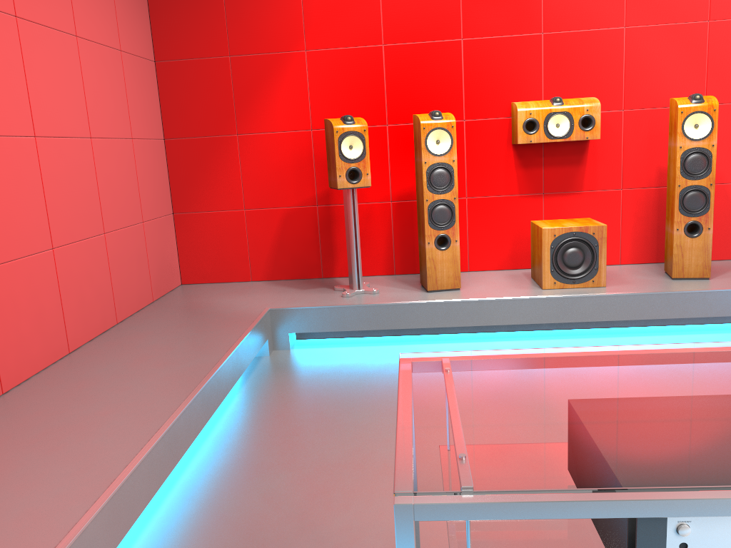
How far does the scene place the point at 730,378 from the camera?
1094 mm

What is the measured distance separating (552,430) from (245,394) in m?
2.27

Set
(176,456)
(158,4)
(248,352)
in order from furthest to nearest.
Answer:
(158,4) > (248,352) > (176,456)

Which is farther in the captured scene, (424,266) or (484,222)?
(484,222)

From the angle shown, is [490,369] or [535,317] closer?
[490,369]

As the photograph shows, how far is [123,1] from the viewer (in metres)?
3.72

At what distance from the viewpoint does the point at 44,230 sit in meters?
2.82

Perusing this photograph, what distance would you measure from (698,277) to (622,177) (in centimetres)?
82

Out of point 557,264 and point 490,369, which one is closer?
point 490,369

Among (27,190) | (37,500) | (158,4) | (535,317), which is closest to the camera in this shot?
(37,500)

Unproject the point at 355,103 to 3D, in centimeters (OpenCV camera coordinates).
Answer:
(-7, -111, 412)

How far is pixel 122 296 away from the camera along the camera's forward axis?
3.54 meters

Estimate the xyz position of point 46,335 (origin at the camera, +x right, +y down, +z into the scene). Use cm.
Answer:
(-141, 27, 280)

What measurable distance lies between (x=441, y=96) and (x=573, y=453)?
3.50m

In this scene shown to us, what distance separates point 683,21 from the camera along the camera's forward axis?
12.8ft

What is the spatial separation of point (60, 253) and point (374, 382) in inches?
62.7

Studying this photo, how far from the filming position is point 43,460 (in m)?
1.91

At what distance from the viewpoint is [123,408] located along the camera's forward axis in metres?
2.28

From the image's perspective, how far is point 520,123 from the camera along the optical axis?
12.6 ft

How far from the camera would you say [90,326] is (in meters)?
3.18

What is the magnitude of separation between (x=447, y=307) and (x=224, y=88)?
207 cm

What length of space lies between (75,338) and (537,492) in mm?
2765

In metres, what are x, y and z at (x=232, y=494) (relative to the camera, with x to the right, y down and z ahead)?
(-0.45, 0.74, 2.13)
